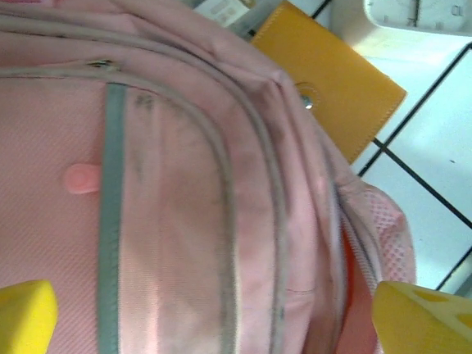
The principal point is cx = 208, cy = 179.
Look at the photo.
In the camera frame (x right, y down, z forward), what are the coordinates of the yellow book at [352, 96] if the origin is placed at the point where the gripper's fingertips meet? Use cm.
(9.4, -8.9, 11.9)

